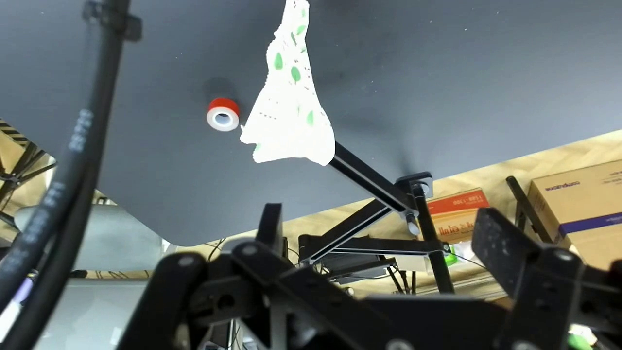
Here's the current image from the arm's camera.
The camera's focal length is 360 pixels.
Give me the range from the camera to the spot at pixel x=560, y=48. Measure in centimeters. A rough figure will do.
57 cm.

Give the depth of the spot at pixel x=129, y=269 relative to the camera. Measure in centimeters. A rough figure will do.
151 cm.

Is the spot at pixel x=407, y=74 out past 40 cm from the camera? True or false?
True.

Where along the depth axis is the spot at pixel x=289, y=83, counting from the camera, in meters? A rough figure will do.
0.34 m.

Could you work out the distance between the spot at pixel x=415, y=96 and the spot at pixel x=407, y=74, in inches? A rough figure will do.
2 in.

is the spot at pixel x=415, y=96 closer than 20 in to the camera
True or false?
False.

